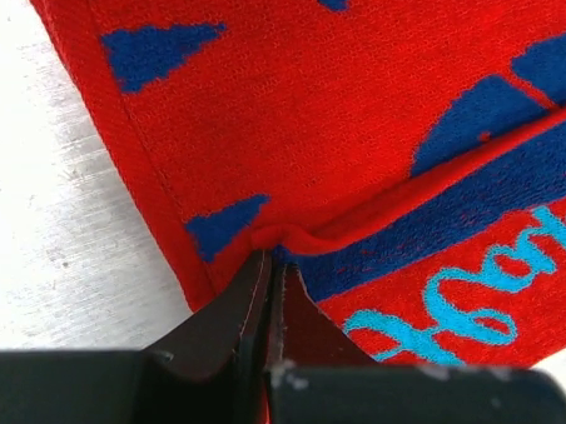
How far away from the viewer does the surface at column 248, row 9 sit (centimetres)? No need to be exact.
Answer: It's about 12 centimetres away.
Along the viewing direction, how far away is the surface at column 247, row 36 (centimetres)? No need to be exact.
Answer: The depth is 13 centimetres.
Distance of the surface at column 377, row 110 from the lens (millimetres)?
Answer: Its depth is about 143 millimetres.
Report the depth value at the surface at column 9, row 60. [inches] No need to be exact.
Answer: I'd say 5 inches.
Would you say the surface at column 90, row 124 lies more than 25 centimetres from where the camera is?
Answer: No
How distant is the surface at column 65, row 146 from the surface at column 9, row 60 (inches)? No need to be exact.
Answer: I get 1 inch.
